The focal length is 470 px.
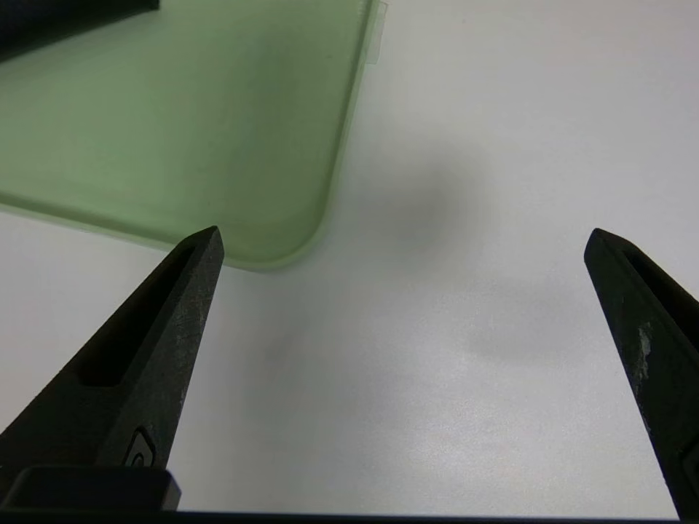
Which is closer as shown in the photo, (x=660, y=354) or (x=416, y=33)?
(x=660, y=354)

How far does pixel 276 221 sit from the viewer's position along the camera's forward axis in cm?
23.7

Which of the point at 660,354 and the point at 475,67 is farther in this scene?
the point at 475,67

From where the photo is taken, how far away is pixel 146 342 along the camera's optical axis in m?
0.085

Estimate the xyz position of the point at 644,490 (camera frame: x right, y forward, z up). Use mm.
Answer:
(145, 226, -113)

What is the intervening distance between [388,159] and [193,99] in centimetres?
10.2

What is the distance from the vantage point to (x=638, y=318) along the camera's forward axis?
89 millimetres

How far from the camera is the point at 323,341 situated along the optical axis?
23.7cm

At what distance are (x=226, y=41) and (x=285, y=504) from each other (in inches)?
9.26

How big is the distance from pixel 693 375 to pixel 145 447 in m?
0.090

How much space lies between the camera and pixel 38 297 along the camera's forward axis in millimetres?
247

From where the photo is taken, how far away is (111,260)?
0.244 meters

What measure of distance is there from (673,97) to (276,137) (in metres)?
0.195

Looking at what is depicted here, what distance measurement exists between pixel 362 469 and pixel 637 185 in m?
0.195

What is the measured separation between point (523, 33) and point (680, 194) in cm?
11.0

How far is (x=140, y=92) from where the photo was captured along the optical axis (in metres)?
0.240

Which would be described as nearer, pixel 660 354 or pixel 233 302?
pixel 660 354

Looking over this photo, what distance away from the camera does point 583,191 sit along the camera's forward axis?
22.8 centimetres

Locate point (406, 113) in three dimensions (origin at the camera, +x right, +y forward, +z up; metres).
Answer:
(0.028, 0.233, 0.073)

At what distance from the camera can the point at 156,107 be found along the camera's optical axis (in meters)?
0.240

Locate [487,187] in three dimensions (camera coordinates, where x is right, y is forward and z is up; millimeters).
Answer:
(68, 231, 37)
